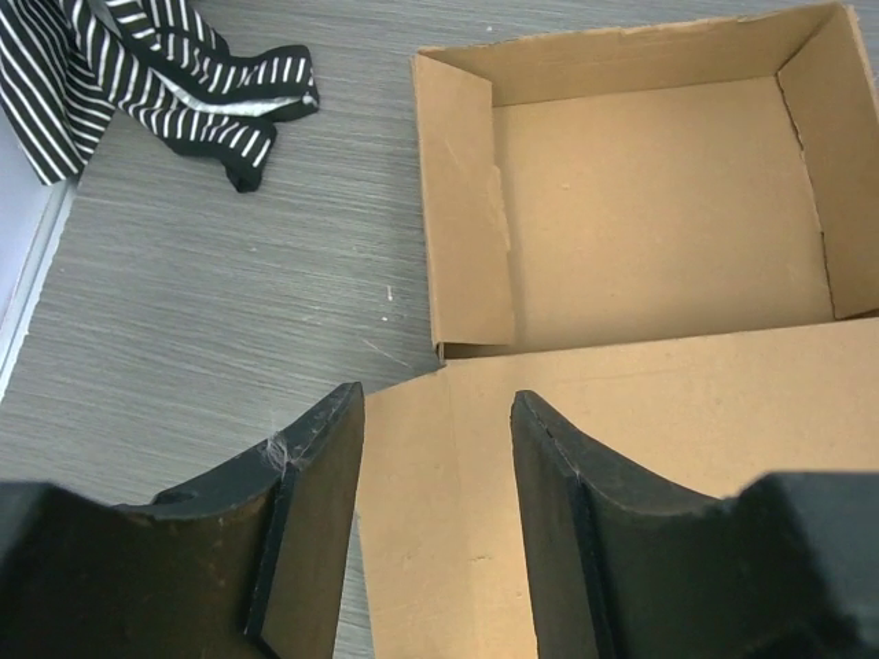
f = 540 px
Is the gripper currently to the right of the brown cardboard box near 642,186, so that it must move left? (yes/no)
no
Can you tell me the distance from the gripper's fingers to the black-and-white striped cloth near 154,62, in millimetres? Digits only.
325
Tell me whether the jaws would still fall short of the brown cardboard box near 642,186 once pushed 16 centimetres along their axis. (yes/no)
yes
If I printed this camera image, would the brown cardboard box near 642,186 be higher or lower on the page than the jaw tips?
higher
